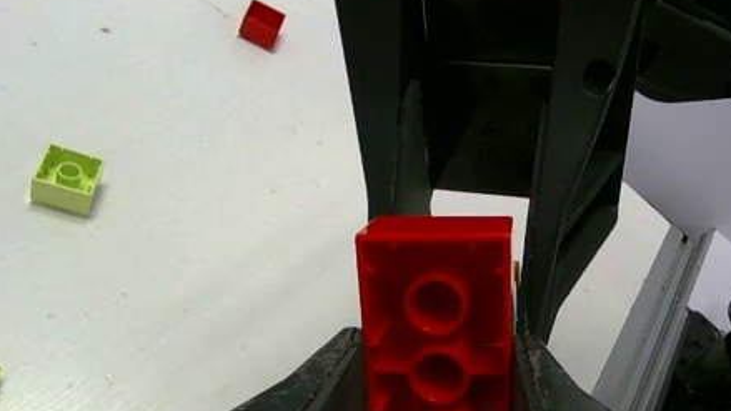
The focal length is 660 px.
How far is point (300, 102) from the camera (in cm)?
57.0
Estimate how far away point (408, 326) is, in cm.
13.5
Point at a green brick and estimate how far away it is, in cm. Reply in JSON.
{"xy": [67, 177], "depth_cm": 39.0}
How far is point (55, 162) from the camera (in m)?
0.401
